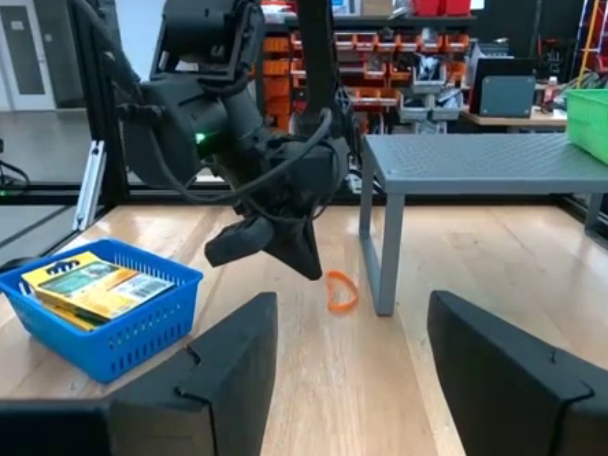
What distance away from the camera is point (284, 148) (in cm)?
39.3

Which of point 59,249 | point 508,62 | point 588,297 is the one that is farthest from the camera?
point 508,62

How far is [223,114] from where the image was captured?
35.7cm

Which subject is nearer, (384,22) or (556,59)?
(384,22)

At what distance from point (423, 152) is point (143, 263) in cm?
30.0

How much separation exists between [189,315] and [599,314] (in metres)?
0.383

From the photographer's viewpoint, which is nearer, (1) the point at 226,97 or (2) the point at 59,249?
(1) the point at 226,97

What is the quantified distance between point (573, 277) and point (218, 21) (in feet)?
1.458

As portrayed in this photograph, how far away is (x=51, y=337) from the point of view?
0.357 m

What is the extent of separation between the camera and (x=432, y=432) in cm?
28.9

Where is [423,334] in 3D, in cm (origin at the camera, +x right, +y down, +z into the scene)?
(10.6, 9.5, 39.1)

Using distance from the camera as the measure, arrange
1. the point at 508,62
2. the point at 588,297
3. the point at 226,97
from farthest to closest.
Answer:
the point at 508,62 > the point at 588,297 > the point at 226,97

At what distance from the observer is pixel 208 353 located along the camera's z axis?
7.1 cm

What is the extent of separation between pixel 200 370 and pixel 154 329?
319mm

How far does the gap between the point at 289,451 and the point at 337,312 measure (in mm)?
166

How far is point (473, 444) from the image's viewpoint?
8.2cm

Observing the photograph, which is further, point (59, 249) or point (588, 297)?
point (59, 249)

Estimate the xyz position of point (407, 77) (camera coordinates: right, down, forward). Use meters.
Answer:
(0.504, -0.734, 2.157)

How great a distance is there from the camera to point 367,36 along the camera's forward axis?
6.986 ft

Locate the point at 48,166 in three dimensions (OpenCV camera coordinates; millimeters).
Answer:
(-2010, -485, 3484)

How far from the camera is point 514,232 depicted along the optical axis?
61.0cm

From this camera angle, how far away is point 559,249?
0.553 m

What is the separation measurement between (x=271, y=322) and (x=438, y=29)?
7.506ft
